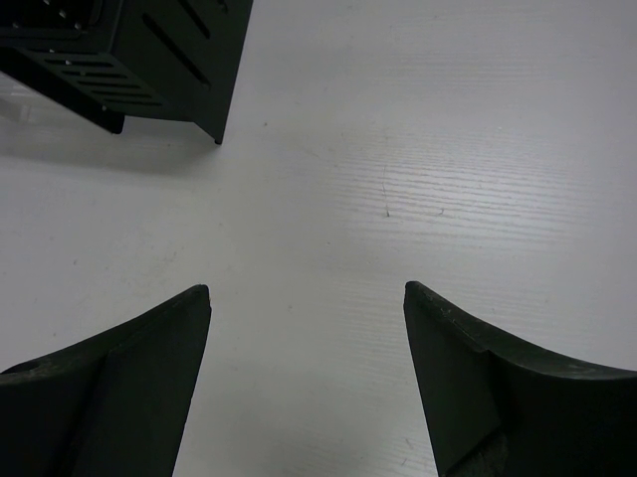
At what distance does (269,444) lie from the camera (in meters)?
0.284

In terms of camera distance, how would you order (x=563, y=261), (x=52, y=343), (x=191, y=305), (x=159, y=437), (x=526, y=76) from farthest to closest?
(x=52, y=343) > (x=526, y=76) > (x=563, y=261) > (x=191, y=305) > (x=159, y=437)

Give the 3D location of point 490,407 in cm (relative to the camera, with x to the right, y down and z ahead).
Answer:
(3.3, 3.2, 7.5)

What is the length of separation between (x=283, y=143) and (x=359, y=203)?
3.13 inches

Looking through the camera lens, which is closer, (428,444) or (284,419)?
(428,444)

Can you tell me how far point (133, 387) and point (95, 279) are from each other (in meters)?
0.286

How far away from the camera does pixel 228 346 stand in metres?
0.301

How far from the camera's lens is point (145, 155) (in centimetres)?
33.9

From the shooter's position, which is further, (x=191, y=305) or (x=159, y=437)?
(x=191, y=305)

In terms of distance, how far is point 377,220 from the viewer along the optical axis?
0.290 m

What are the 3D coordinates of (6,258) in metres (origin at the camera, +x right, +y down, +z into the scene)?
(-0.287, 0.016, 0.355)

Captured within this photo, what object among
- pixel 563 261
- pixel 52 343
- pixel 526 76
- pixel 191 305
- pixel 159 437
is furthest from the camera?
pixel 52 343

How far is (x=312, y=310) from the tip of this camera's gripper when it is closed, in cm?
14.6

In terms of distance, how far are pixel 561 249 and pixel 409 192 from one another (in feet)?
0.357

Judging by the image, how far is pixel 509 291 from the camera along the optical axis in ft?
0.870

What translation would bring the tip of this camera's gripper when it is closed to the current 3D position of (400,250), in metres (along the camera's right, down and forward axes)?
(0.063, -0.012, 0.134)

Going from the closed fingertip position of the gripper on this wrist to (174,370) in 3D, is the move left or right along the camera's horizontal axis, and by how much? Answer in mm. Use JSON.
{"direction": "left", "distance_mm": 37}

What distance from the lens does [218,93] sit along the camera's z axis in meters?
0.307

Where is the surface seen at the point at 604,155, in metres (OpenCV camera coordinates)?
(0.193, -0.058, 0.264)

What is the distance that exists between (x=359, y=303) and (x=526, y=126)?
0.568 feet

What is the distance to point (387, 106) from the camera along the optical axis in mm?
300

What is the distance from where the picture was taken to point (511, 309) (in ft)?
0.864

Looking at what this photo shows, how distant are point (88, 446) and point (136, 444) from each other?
21 mm

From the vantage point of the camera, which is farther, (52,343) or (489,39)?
(52,343)

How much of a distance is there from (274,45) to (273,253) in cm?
17.6

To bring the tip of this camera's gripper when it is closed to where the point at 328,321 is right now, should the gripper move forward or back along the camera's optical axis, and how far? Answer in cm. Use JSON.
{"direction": "forward", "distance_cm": 13.8}

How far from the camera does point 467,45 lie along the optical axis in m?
0.294
